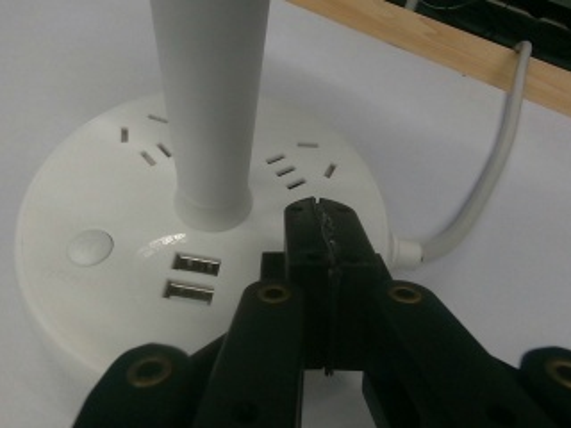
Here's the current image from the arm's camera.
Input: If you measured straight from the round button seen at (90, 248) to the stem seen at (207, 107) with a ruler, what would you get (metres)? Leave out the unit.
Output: 0.056
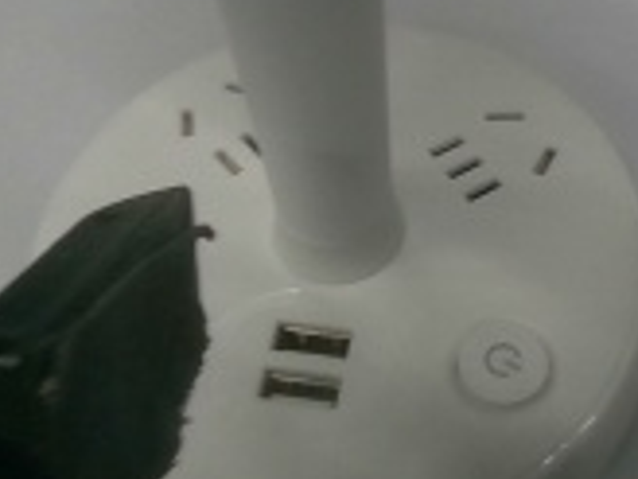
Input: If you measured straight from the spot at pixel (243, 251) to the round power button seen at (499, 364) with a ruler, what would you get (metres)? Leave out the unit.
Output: 0.051
